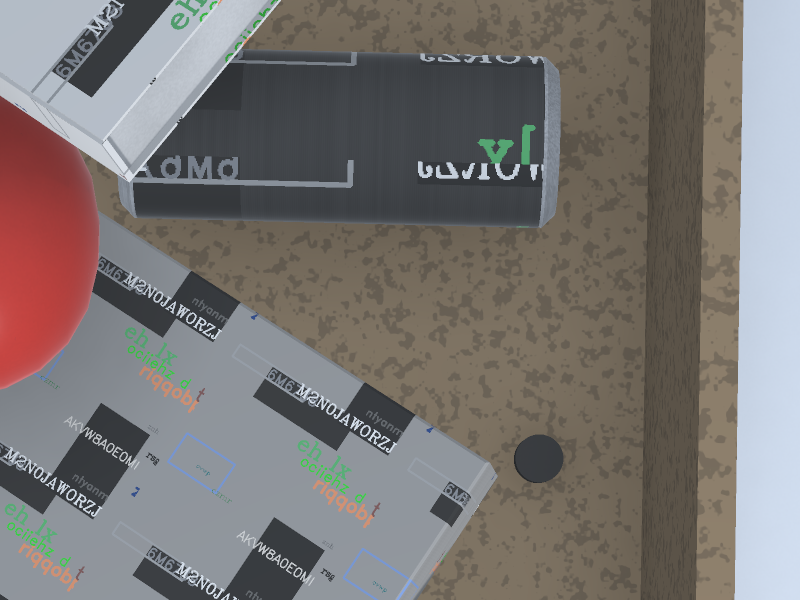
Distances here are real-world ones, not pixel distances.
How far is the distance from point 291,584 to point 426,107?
170 mm

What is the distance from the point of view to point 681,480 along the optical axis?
0.807 m

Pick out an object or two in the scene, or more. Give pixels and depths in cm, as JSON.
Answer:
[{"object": "can", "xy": [363, 142], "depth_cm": 88.6}]

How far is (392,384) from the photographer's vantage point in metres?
0.933

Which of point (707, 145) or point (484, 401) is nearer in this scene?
point (707, 145)

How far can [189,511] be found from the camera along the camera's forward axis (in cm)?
79.8

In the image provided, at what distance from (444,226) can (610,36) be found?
8.1cm

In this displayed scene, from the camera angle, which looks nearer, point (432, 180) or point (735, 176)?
point (735, 176)

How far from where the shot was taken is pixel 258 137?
0.886 metres

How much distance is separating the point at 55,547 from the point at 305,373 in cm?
8.3

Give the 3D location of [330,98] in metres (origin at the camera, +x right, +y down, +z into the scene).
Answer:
(-0.021, -0.061, 0.888)

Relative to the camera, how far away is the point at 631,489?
93.0 centimetres

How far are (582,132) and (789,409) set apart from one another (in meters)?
0.110

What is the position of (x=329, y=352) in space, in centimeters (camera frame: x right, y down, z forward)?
(-2.2, 1.7, 93.3)

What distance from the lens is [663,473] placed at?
860 millimetres

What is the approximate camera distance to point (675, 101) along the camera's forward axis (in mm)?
851

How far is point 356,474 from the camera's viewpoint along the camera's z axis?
2.606 feet
